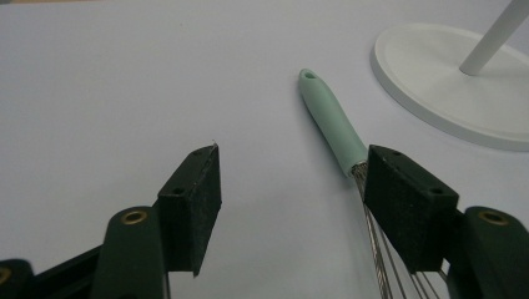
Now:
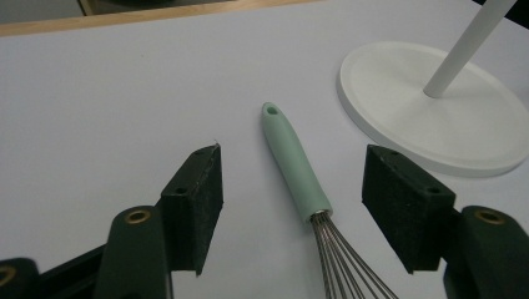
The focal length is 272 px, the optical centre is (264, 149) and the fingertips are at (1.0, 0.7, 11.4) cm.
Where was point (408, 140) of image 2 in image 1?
[446, 111]
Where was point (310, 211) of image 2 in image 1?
[351, 162]
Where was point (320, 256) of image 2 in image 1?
[364, 210]
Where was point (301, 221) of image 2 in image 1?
[341, 173]
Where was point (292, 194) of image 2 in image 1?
[332, 149]
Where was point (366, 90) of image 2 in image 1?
[401, 64]
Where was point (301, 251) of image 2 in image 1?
[343, 204]
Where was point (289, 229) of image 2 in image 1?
[329, 181]
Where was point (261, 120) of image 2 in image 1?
[297, 85]
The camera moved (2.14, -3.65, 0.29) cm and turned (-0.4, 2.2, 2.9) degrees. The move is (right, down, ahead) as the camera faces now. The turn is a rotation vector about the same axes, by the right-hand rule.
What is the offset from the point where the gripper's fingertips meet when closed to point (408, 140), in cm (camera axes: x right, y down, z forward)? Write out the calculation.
Match in image 1: (446, 111)
Lens distortion: small
Corrected for the turn = (446, 111) rotated by (0.4, -2.2, -2.9) degrees = (429, 101)
Parallax in y = 101 - 140 = -39 px
Pixels from centre = 101 - 149 = -48 px
Depth = (focal length * move down - pixels from centre * move ahead) / parallax = (272 * (-3.65) - (-48) * 0.29) / (-39) = (-992.8 - (-13.92)) / (-39) = -978.88 / (-39) = 25.1 cm
Right of the camera = (x - centre x) * depth / focal length = (408 - 264) * 25.1 / 272 = 13.3 cm
Down from the camera = (y - centre y) * depth / focal length = (140 - 149) * 25.1 / 272 = -0.8 cm
From the fingertips = (right, down, depth) - fingertips = (13.3, -0.8, 25.1) - (1.0, 0.7, 11.4) = (12.3, -1.5, 13.7) cm
Between the fingers? no
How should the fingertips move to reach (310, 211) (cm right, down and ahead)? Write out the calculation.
Match in image 1: (351, 162)
Lens distortion: small
Corrected for the turn = (351, 162) rotated by (0.4, -2.2, -2.9) degrees = (340, 156)
Parallax in y = 156 - 211 = -55 px
Pixels from centre = 156 - 149 = 7 px
Depth = (focal length * move down - pixels from centre * move ahead) / parallax = (272 * (-3.65) - 7 * 0.29) / (-55) = (-992.8 - 2.03) / (-55) = -994.83 / (-55) = 18.1 cm
Right of the camera = (x - centre x) * depth / focal length = (310 - 264) * 18.1 / 272 = 3.1 cm
Down from the camera = (y - centre y) * depth / focal length = (211 - 149) * 18.1 / 272 = 4.1 cm
From the fingertips = (right, down, depth) - fingertips = (3.1, 4.1, 18.1) - (1.0, 0.7, 11.4) = (2.1, 3.4, 6.7) cm
Between the fingers? no
